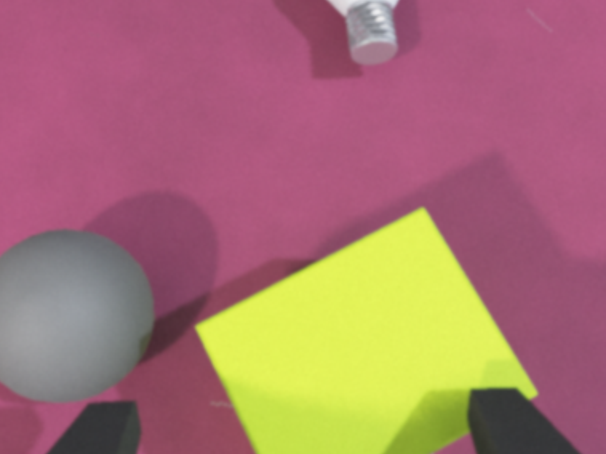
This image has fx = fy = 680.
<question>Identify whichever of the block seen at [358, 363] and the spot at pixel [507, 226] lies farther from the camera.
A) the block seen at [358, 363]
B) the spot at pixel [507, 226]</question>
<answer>B</answer>
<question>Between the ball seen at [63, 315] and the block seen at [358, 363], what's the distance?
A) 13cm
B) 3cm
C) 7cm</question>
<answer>C</answer>
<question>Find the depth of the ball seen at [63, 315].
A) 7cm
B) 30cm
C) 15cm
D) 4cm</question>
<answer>C</answer>
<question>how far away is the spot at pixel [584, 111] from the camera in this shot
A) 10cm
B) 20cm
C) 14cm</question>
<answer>B</answer>
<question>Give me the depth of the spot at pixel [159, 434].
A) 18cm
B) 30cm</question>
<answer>A</answer>
